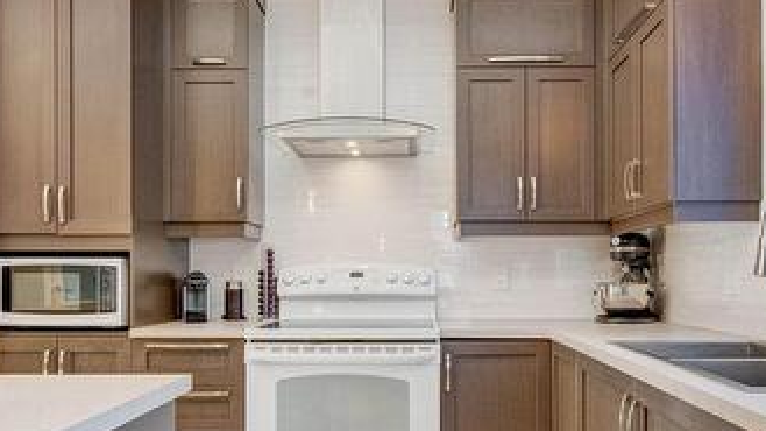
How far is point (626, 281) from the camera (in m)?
3.330
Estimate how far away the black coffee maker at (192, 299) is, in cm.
345.9
